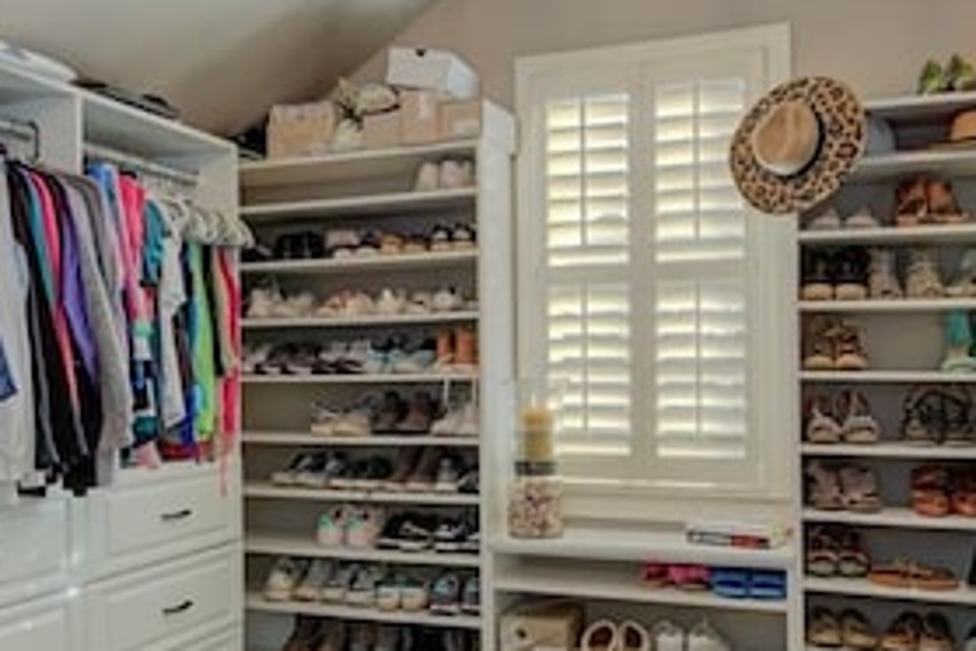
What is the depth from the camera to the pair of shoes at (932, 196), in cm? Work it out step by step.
Edge pixels: (892, 213), (965, 213)
Real span across the line of sight ≈ 22.1 cm
Apparent span = 965 - 892 = 73 px
Focal length ≈ 1050 px
Distance = focal length · real span / apparent span = 1050 · 22.1 / 73 = 317.9 cm
